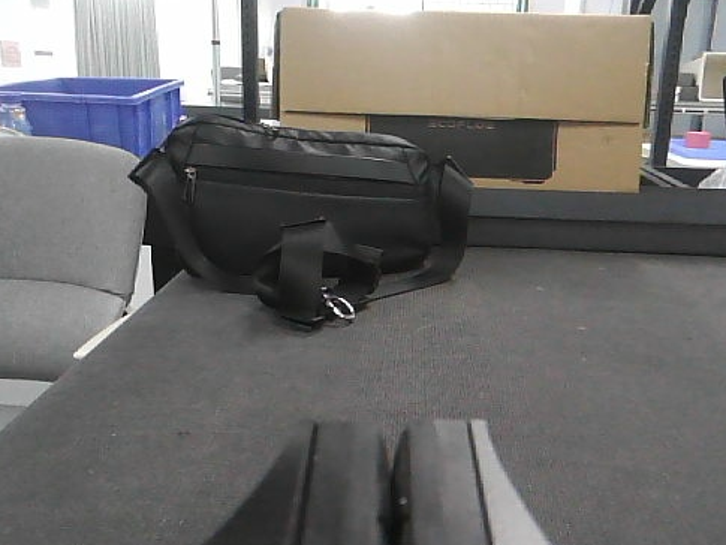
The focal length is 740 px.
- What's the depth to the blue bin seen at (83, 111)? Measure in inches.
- 56.6 in
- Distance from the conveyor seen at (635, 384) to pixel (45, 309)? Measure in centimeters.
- 93.3 cm
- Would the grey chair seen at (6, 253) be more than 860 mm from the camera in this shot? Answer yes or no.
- yes
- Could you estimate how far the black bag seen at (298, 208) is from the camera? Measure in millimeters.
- 765 mm
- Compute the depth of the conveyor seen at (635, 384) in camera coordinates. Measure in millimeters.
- 546 mm
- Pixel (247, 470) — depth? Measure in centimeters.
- 43.0 cm
